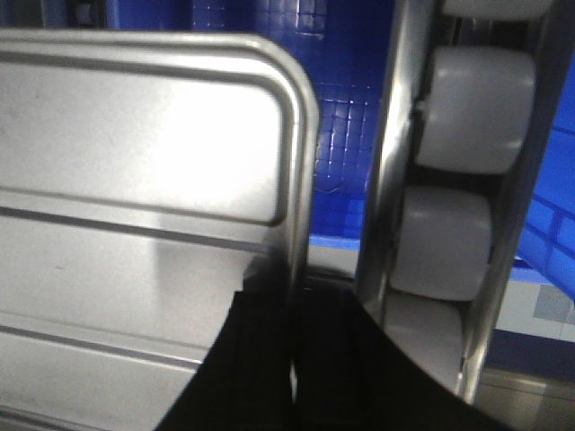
depth reading for the tray @ (136, 225): 120 mm
range the tray @ (136, 225) to the spot at (34, 75): 44 mm
the spot at (519, 130)/the spot at (23, 161) closer to camera: the spot at (519, 130)
depth reading for the spot at (180, 250): 121 mm
the spot at (34, 75) depth estimate: 108 mm
range to the spot at (23, 166): 119 mm
the spot at (519, 130)–the spot at (517, 195) distance: 22 mm
the spot at (287, 171) observed depth: 105 mm
